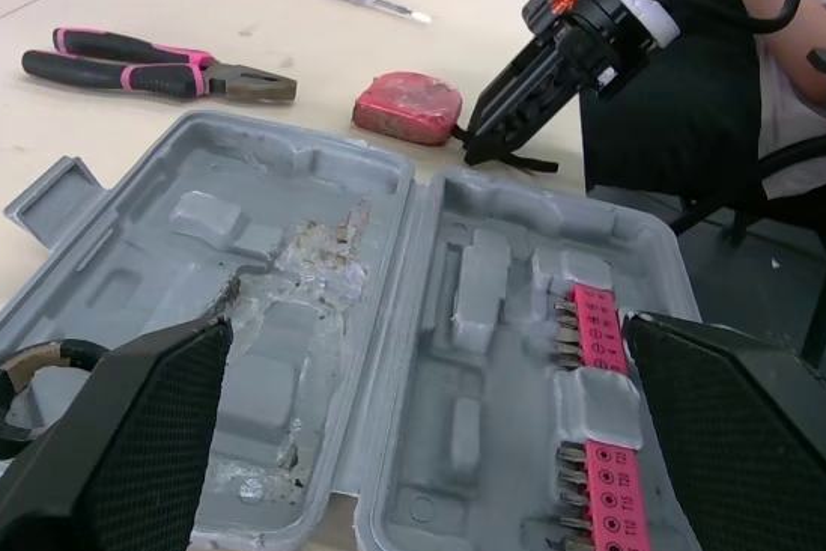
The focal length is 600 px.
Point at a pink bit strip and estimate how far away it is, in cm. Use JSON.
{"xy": [620, 536], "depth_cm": 17.1}
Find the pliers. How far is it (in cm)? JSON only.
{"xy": [176, 73], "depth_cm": 34.8}
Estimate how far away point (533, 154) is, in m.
0.36
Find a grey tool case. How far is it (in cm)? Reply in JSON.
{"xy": [393, 378], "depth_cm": 19.9}
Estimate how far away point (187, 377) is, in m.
0.08
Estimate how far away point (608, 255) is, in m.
0.28
